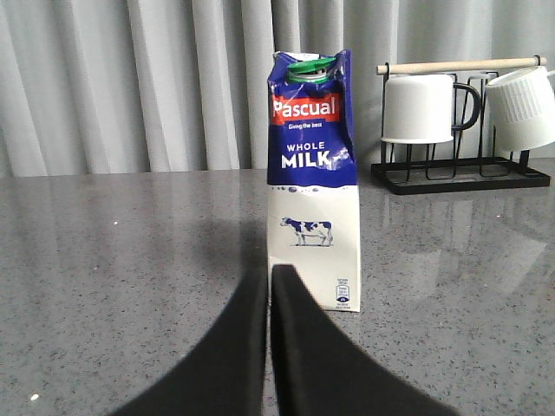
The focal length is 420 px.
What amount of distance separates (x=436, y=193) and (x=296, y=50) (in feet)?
1.057

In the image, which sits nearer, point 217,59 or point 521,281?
point 521,281

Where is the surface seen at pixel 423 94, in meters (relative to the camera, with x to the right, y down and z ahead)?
(0.188, -0.122, 0.552)

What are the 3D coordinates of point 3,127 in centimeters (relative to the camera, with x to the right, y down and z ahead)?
(-48.7, -10.8, 76.0)

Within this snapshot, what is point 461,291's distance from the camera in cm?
36.7

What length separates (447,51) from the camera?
707mm

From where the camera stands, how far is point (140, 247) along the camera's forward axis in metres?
0.479

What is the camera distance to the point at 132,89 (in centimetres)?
75.6

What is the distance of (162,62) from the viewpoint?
2.384 ft

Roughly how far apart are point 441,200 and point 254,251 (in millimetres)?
285

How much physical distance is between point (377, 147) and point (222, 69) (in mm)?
307

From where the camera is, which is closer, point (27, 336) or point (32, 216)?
point (27, 336)

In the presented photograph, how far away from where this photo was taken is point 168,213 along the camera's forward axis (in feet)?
1.890

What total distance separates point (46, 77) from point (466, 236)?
0.713 metres

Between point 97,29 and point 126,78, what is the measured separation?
8.7cm

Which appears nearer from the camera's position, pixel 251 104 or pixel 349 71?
pixel 349 71

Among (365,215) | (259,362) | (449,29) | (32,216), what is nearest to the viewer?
(259,362)

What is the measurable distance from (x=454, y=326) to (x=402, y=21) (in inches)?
22.22

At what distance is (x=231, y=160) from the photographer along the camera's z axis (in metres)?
0.781

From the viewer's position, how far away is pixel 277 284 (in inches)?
4.13

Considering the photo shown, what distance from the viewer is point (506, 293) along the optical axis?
36.1cm

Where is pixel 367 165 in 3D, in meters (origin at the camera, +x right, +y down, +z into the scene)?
(0.165, -0.044, 0.786)

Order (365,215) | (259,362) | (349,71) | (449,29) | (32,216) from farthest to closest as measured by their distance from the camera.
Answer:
(449,29) > (32,216) > (365,215) > (349,71) > (259,362)
